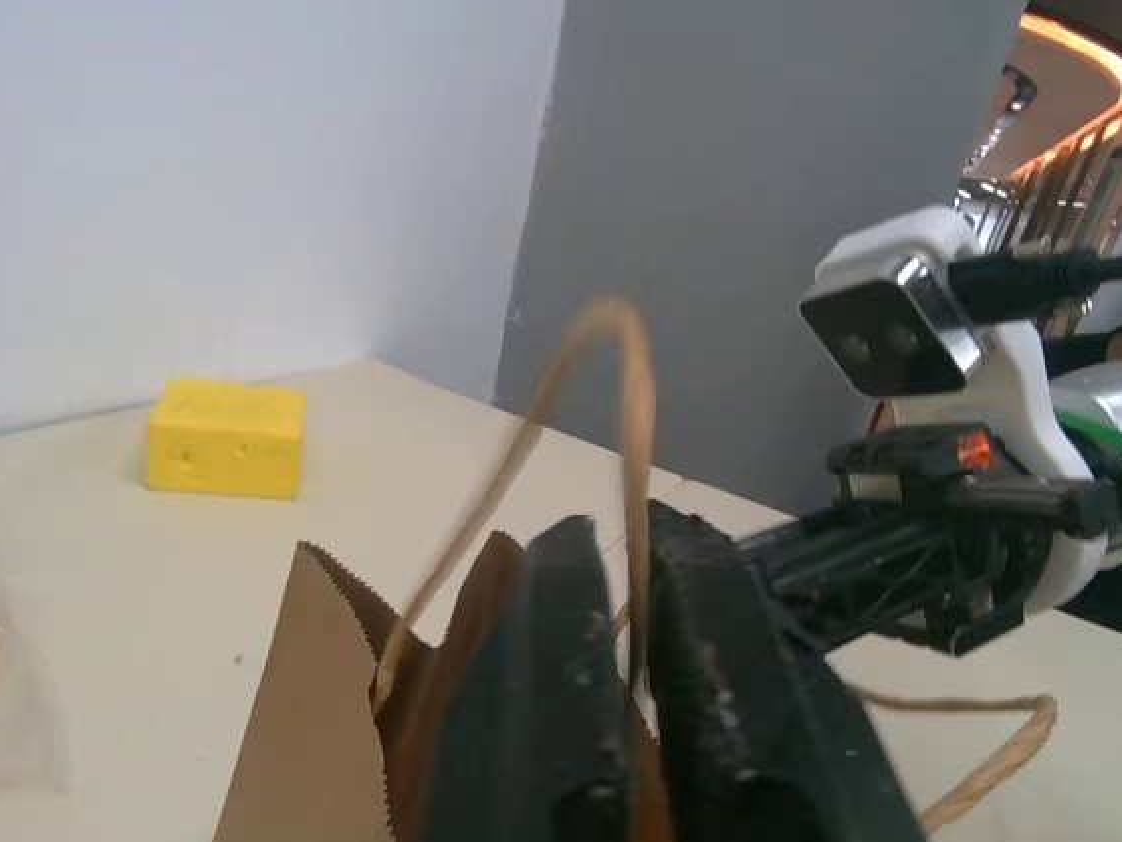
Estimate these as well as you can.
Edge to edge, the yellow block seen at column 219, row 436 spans 9.3 cm.
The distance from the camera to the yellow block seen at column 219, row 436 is 50.0 cm.
